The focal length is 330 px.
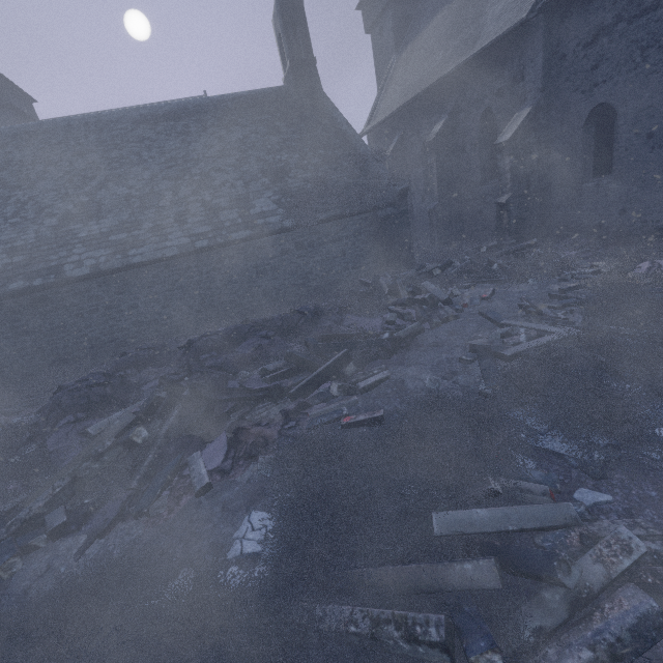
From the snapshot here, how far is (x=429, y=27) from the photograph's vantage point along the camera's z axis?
1733cm

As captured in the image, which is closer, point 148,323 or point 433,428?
point 433,428

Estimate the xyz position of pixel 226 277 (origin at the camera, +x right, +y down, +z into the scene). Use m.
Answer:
(-3.69, -1.91, 11.62)

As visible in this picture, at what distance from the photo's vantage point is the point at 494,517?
2.79m

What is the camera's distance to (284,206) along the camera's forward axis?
12.1 m

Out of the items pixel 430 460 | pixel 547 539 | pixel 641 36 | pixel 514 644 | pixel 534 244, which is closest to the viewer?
pixel 514 644

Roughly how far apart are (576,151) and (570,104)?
1.41 metres

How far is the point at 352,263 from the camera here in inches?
505

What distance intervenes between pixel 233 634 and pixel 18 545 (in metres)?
3.48

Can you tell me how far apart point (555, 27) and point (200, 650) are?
15.7 m

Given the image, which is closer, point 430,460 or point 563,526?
point 563,526

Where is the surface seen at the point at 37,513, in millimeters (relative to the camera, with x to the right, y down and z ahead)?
(-3755, 2324, 4238)

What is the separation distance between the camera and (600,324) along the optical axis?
231 inches

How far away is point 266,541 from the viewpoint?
3414 mm

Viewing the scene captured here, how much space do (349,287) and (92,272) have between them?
8.21m

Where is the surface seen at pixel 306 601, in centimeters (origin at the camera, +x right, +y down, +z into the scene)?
(-20, 212, 260)

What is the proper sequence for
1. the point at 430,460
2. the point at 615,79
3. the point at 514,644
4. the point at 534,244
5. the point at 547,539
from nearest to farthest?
the point at 514,644
the point at 547,539
the point at 430,460
the point at 615,79
the point at 534,244

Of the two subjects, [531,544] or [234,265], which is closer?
[531,544]

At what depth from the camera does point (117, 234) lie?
11094 mm

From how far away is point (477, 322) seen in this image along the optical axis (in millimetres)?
7426

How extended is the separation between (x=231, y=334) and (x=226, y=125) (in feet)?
35.3

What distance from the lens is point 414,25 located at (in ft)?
64.4

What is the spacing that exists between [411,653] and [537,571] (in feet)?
3.21
